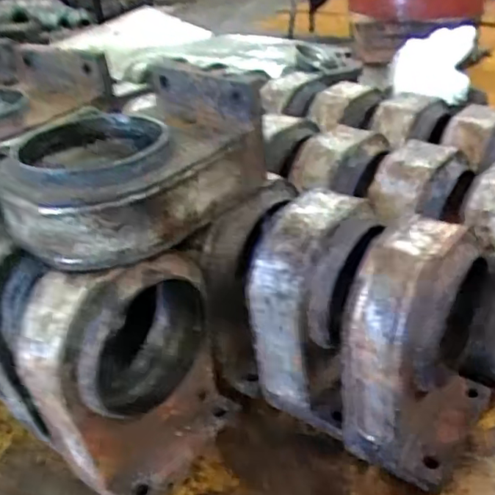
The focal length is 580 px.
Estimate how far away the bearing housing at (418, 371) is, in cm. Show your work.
Edges: (419, 217), (424, 490)
Real span ~ 34.7 cm
Span in the image = sqrt((424 - 419)**2 + (490 - 217)**2) = 273 px
Distance = focal length * real span / span in the image = 580 * 34.7 / 273 = 73.7 cm
